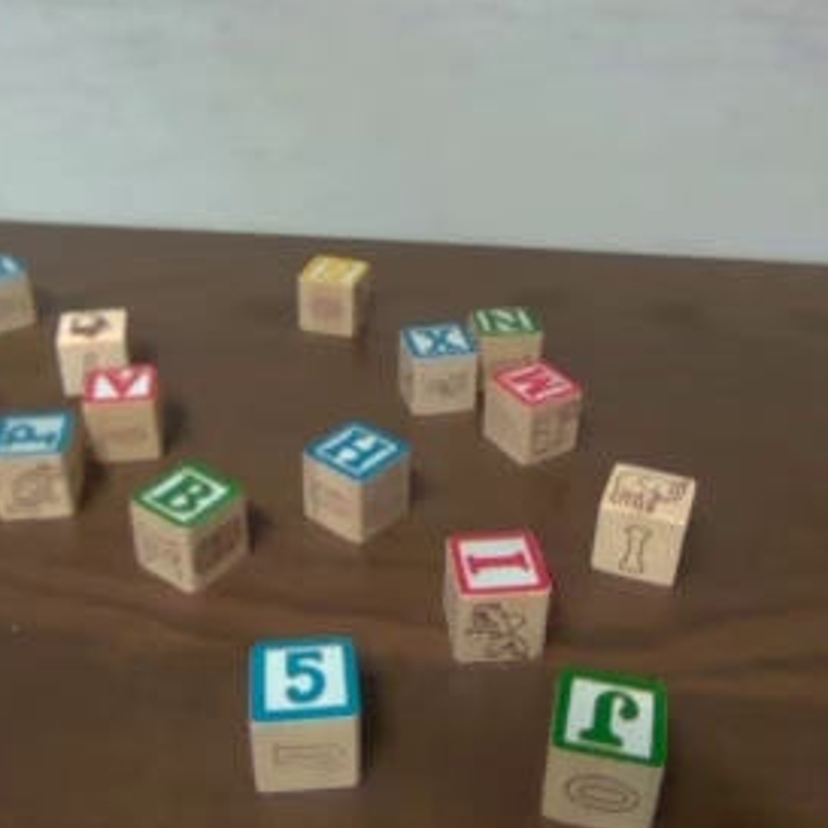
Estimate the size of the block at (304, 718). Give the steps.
Physical size ≈ 4.1 cm
Endpoints: (304, 641), (304, 790)
Apparent size = 790 − 641 = 149 px
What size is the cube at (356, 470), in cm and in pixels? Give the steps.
Physical size ≈ 4.6 cm
Endpoints: (356, 423), (356, 541)
Apparent size = 541 − 423 = 118 px
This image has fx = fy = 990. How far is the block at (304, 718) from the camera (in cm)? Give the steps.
Depth = focal length × physical size / apparent size = 990 × 4.1 / 149 = 27.2 cm
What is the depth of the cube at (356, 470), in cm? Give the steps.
Depth = focal length × physical size / apparent size = 990 × 4.6 / 118 = 38.6 cm
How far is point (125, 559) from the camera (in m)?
0.364
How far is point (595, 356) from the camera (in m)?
0.498
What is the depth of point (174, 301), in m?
0.542
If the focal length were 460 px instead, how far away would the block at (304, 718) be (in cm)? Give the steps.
Depth = focal length × physical size / apparent size = 460 × 4.1 / 149 = 12.7 cm
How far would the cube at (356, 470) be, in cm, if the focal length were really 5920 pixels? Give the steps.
Depth = focal length × physical size / apparent size = 5920 × 4.6 / 118 = 230.8 cm
